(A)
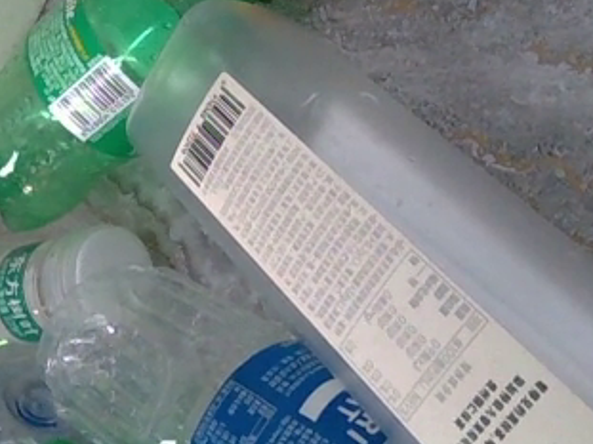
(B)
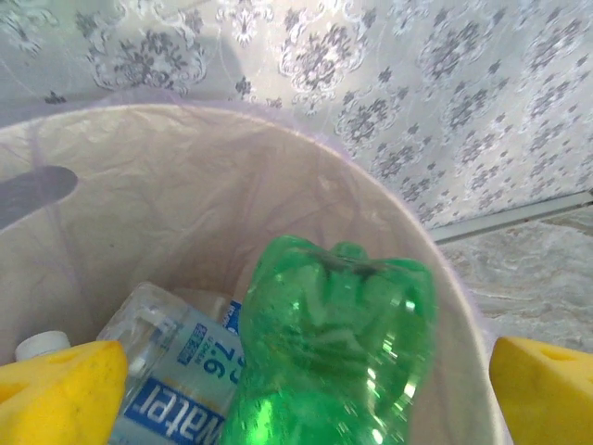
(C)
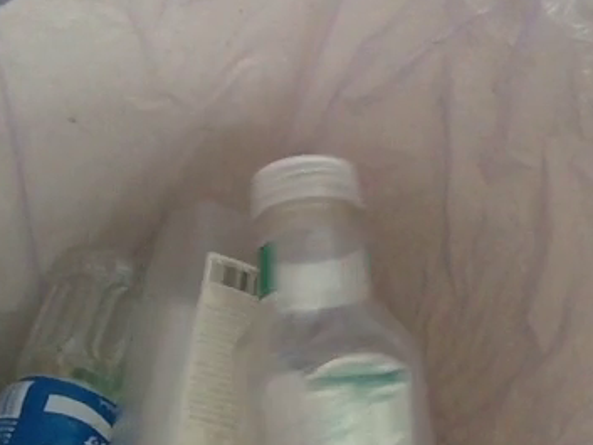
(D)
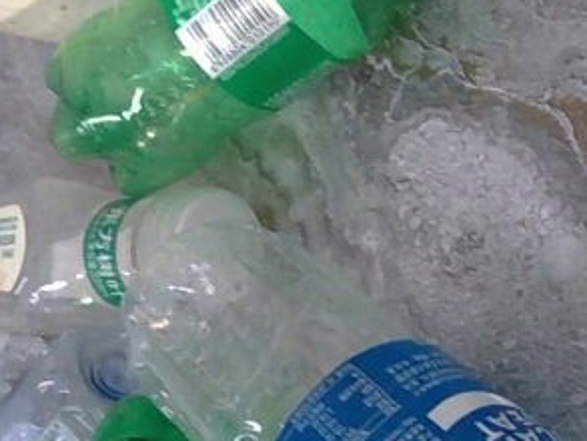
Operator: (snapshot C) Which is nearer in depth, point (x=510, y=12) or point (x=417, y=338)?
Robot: point (x=510, y=12)
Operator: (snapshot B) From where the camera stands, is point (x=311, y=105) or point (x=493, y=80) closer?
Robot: point (x=311, y=105)
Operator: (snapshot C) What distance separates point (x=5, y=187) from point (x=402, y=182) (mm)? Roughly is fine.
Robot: approx. 165 mm
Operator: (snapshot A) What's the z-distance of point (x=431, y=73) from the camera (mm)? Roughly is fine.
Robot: approx. 223 mm
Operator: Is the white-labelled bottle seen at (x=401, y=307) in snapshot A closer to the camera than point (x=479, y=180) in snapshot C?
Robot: yes
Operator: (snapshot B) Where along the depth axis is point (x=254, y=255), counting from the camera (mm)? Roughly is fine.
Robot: approx. 286 mm
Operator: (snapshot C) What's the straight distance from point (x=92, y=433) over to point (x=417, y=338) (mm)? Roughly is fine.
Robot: approx. 155 mm
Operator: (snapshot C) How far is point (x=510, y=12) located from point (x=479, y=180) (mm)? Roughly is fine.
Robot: approx. 63 mm
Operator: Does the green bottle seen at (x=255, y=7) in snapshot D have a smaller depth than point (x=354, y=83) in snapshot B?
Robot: yes
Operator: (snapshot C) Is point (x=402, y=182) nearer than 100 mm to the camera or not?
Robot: no
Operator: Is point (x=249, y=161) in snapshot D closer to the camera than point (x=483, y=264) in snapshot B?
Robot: yes
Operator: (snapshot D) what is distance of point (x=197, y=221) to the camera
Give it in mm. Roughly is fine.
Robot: approx. 242 mm
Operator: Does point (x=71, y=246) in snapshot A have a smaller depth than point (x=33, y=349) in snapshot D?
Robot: yes
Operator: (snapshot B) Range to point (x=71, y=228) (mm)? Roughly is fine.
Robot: approx. 229 mm
